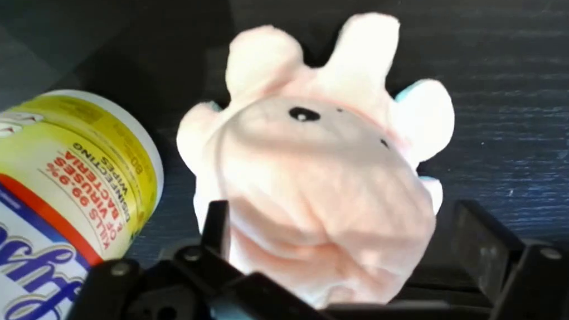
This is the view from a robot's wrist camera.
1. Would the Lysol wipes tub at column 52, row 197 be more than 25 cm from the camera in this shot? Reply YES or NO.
NO.
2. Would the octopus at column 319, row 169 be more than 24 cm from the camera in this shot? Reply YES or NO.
NO.
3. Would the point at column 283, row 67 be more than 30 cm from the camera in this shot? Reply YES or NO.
NO.
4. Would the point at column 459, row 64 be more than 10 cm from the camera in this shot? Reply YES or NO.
YES.
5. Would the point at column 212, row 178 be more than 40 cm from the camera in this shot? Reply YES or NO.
NO.
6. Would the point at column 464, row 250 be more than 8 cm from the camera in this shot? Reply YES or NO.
YES.
